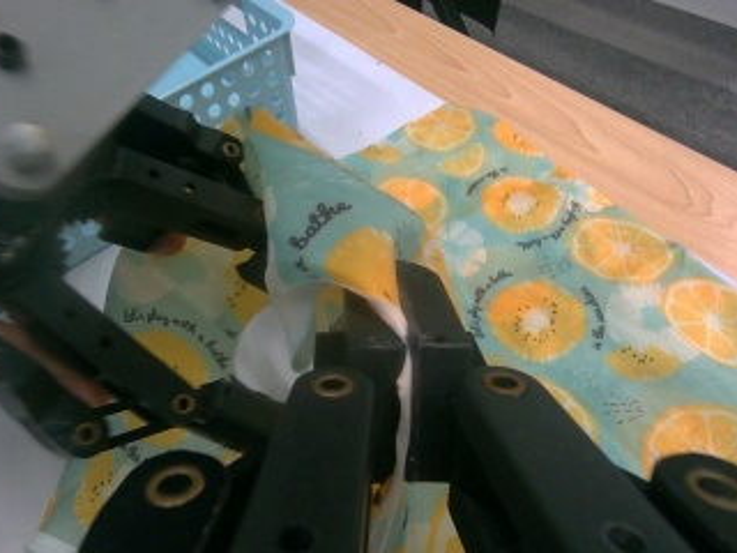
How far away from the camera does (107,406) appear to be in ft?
0.30

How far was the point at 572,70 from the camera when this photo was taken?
1403mm

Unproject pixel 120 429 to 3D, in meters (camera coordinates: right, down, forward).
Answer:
(-0.054, 0.034, 0.107)

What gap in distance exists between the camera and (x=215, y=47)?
1.354ft

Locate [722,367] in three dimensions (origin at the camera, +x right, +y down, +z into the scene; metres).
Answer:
(0.168, 0.043, 0.246)

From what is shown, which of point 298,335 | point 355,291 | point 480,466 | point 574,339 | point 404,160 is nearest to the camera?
point 480,466

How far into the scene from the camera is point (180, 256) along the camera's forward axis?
0.19 metres

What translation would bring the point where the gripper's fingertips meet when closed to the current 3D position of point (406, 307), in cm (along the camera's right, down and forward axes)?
(0.6, 0.1, 0.2)

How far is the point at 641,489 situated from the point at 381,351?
4.8cm

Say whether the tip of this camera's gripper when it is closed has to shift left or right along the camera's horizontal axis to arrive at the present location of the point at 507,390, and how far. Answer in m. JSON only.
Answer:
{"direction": "right", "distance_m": 0.021}

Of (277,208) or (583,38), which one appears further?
(583,38)

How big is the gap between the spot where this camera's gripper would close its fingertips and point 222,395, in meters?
0.04

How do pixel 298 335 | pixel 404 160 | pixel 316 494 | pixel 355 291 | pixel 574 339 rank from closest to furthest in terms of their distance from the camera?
pixel 316 494 → pixel 355 291 → pixel 298 335 → pixel 574 339 → pixel 404 160

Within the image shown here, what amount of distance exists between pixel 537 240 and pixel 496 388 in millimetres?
223

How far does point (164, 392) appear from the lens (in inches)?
3.89

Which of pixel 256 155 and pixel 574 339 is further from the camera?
pixel 574 339

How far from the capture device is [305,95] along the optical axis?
0.40 meters

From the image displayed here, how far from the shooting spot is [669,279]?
0.892 feet

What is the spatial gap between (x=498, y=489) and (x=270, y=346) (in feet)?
0.31

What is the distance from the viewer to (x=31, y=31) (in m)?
0.06

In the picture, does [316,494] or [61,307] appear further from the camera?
[61,307]

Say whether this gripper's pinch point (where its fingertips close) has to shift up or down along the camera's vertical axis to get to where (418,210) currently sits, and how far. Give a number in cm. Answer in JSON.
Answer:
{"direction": "up", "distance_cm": 4.8}

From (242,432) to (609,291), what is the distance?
219 millimetres

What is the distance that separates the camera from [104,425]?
0.299ft

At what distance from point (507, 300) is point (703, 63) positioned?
4.855ft

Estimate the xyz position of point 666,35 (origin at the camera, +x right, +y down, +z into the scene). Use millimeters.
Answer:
(837, -678, 1443)

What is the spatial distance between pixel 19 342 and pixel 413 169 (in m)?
0.28
